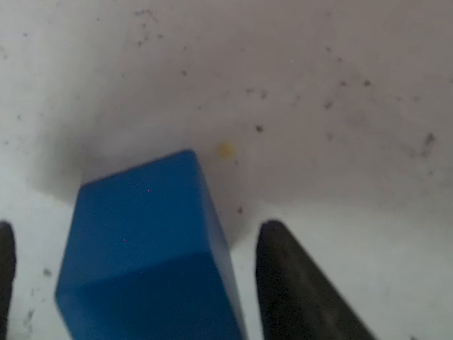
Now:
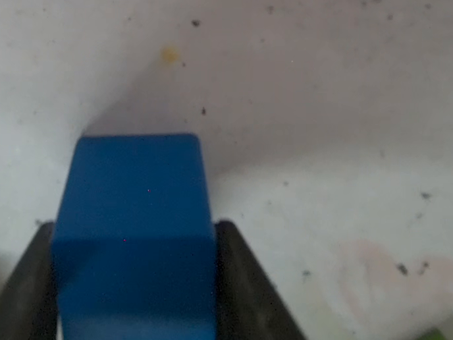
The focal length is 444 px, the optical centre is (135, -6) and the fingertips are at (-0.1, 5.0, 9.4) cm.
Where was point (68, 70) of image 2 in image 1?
[125, 136]
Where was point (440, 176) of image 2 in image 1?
[431, 324]
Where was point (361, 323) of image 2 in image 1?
out of view
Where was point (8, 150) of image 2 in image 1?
[41, 195]
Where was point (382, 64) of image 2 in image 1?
[411, 212]
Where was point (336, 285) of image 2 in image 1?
out of view
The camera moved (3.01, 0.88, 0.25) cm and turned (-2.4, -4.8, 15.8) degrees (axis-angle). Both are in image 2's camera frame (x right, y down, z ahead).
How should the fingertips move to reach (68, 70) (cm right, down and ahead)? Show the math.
Match in image 1: (125, 136)
Lens distortion: small
Without the rotation = (125, 136) rotated by (2.4, 4.8, -15.8) degrees = (198, 109)
Parallax in x = 198 − 68 = 130 px
Pixels from centre = 198 − 135 = 63 px
Depth = (focal length × move right − pixels from centre × move ahead) ÷ parallax = (444 × 3.01 − 63 × 0.25) ÷ 130 = (1336.44 − 15.75) ÷ 130 = 1320.69 ÷ 130 = 10.2 cm
Right of the camera ≈ -1.5 cm
Down from the camera ≈ 1.6 cm
Offset = (right, down, depth) − fingertips = (-1.5, 1.6, 10.2) − (-0.1, 5.0, 9.4) = (-1.4, -3.4, 0.8) cm
Between the fingers? no
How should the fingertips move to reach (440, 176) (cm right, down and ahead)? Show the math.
Match in image 1: (431, 324)
Lens distortion: small
Without the rotation = (431, 324) rotated by (2.4, 4.8, -15.8) degrees = (561, 217)
Parallax in x = 561 − 440 = 121 px
Pixels from centre = 561 − 135 = 426 px
Depth = (focal length × move right − pixels from centre × move ahead) ÷ parallax = (444 × 3.01 − 426 × 0.25) ÷ 121 = (1336.44 − 106.5) ÷ 121 = 1229.94 ÷ 121 = 10.2 cm
Right of the camera ≈ 7.0 cm
Down from the camera ≈ 3.9 cm
Offset = (right, down, depth) − fingertips = (7.0, 3.9, 10.2) − (-0.1, 5.0, 9.4) = (7.1, -1.1, 0.8) cm
Between the fingers? no
